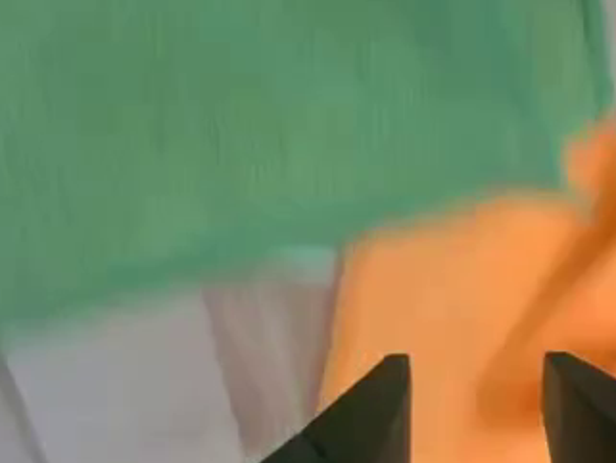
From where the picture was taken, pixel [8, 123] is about 13 cm away.
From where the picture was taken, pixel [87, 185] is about 14 cm away.
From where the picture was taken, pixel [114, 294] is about 15 cm away.
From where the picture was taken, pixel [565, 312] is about 17 cm away.
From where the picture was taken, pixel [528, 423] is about 17 cm away.
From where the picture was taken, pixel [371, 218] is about 15 cm away.
